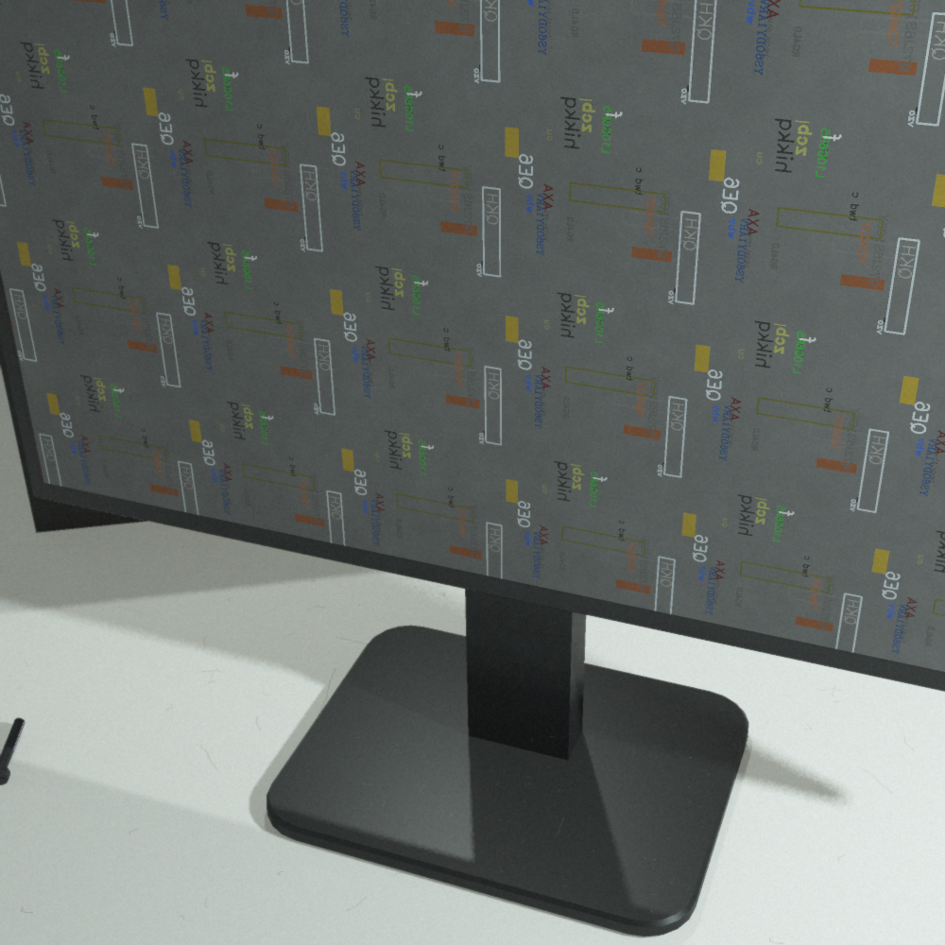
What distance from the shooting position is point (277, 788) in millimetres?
730

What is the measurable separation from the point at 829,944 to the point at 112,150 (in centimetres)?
47.9

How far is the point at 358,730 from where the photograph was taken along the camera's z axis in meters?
0.766

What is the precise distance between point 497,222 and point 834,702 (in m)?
0.360

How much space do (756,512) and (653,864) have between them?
18.5 cm

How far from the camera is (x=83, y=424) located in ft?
2.397

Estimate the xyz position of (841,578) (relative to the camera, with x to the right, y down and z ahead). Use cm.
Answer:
(15.8, 4.5, 61.7)

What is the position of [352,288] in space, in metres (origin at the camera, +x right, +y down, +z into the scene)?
(-0.052, -0.080, 0.630)

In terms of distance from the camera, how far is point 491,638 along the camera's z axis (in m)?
0.720

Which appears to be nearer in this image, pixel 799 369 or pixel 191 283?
pixel 799 369

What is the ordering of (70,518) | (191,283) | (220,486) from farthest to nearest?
(70,518) > (220,486) > (191,283)

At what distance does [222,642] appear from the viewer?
2.774ft

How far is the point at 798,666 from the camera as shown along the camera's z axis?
819 millimetres

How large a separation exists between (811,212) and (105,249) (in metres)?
0.323

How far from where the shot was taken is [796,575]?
0.625m

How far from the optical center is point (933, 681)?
24.73 inches

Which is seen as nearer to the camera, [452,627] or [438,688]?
[438,688]
